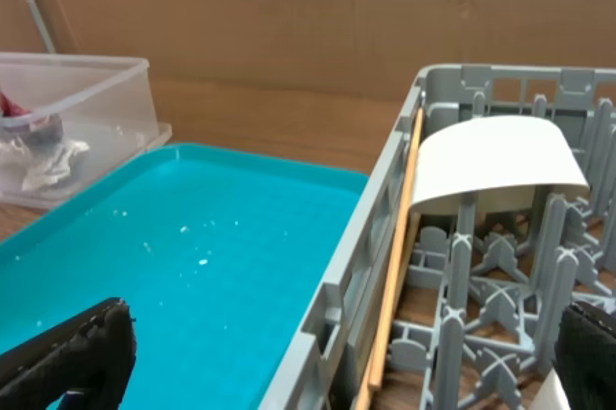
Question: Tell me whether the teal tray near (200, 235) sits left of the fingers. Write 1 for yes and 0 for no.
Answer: 1

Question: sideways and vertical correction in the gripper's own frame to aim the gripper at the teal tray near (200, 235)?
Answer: 5in left, 6in down

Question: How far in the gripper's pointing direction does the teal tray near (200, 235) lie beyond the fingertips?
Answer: ~10in

